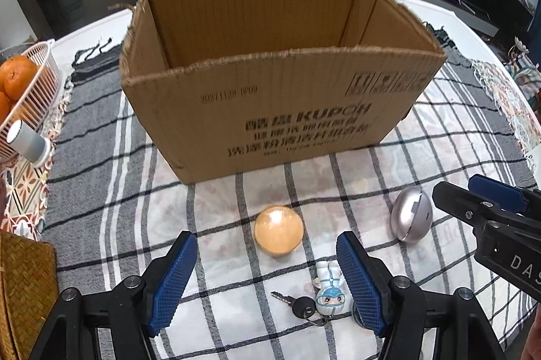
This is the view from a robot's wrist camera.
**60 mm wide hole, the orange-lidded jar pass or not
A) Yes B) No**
A) Yes

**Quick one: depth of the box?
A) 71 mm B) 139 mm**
B) 139 mm

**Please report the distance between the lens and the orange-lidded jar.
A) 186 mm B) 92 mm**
A) 186 mm

